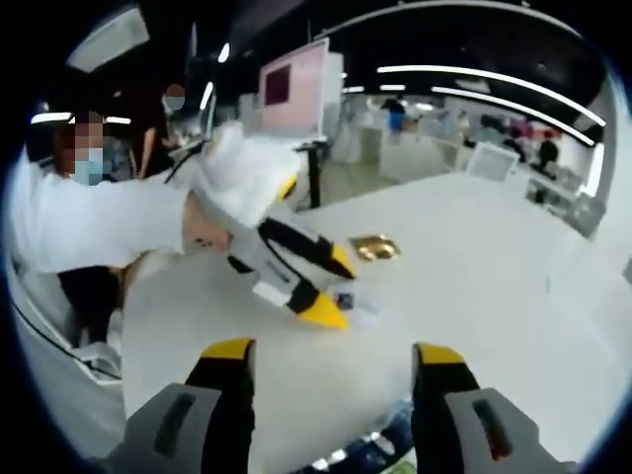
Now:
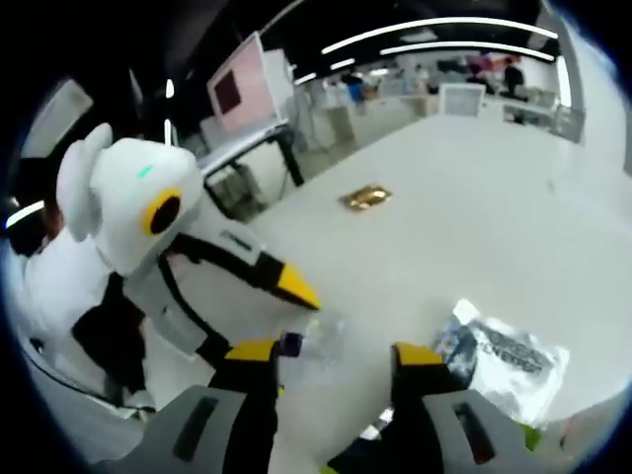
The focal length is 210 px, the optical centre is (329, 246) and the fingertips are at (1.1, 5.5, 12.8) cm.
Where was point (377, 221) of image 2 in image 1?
[379, 276]
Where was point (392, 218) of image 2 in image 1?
[393, 279]
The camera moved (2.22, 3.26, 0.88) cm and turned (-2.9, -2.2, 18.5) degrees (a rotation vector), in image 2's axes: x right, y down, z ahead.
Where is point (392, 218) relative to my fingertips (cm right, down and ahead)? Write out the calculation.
Same point in image 1: (393, 279)
Lens distortion: small
With the camera's turn undone = (393, 279) rotated by (2.9, 2.2, -18.5) degrees = (407, 245)
Shift in y = 245 - 218 = 27 px
Pixels from centre = 245 - 246 = -1 px
Depth = (focal length * move down - pixels from centre * move ahead) / shift = (210 * 3.26 - (-1) * 0.88) / 27 = (684.6 - (-0.88)) / 27 = 685.48 / 27 = 25.4 cm
Right of the camera ≈ 8.0 cm
Down from the camera ≈ -3.5 cm
Offset = (right, down, depth) - fingertips = (8.0, -3.5, 25.4) - (1.1, 5.5, 12.8) = (6.9, -9.0, 12.6) cm
Between the fingers? no
